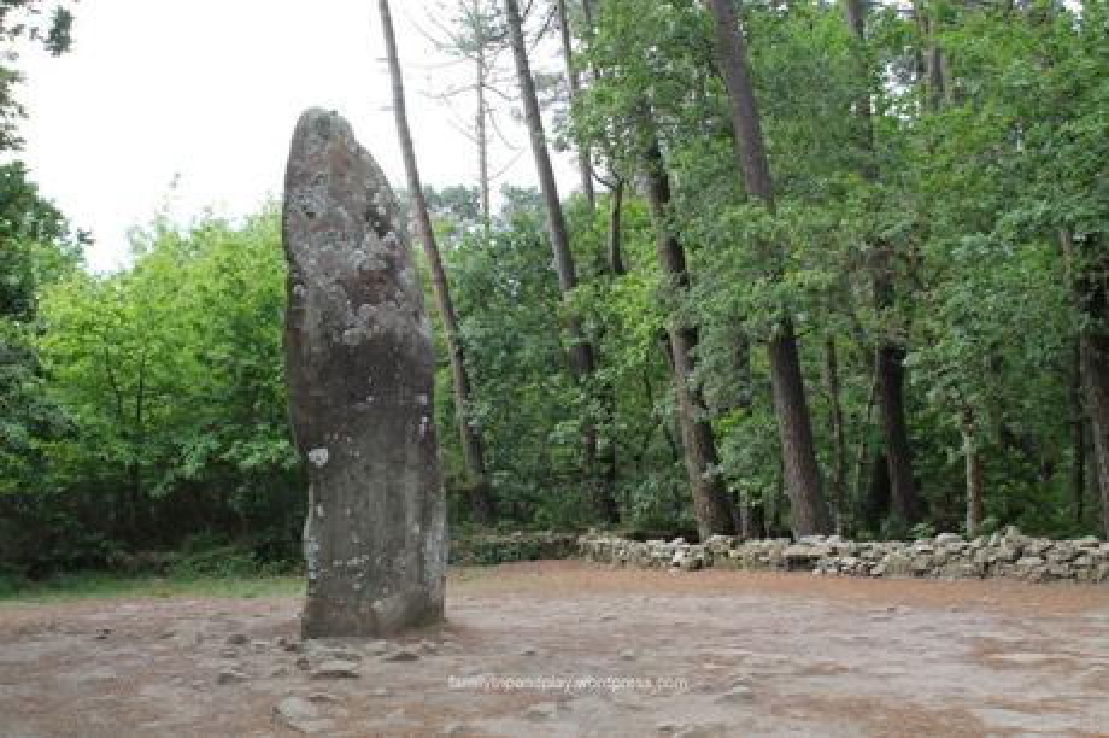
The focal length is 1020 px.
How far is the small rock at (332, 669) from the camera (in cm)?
585.2
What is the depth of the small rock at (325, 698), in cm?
530.5
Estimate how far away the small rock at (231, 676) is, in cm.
588.3
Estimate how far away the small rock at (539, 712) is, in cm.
491.8
